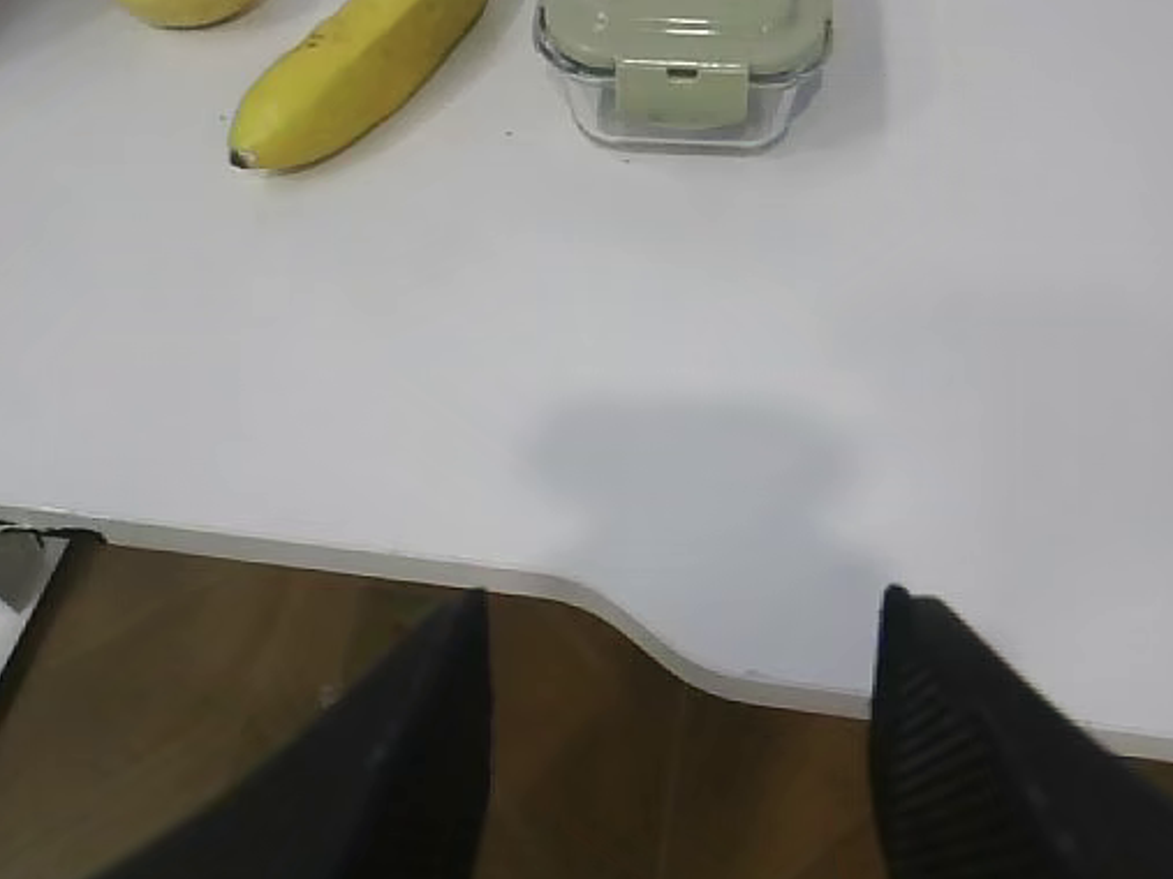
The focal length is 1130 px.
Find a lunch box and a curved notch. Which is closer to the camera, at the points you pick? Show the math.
Lunch box: pixel (685, 28), depth ≈ 39.1 cm
Curved notch: pixel (642, 630), depth ≈ 33.5 cm
Comparison: 33.5 < 39.1
Closer to the camera: curved notch
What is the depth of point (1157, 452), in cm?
36.9
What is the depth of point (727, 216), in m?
0.424
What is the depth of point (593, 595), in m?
0.341
